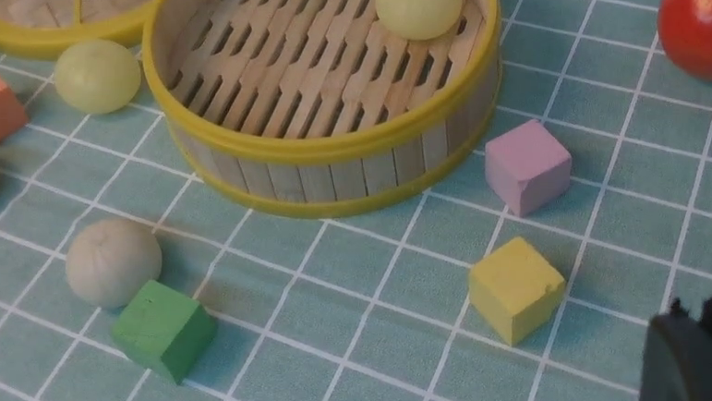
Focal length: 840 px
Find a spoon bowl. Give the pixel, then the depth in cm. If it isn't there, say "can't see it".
can't see it
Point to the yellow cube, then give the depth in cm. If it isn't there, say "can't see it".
x=517, y=289, 42.0 centimeters
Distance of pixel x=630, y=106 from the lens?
About 51.9 centimeters.
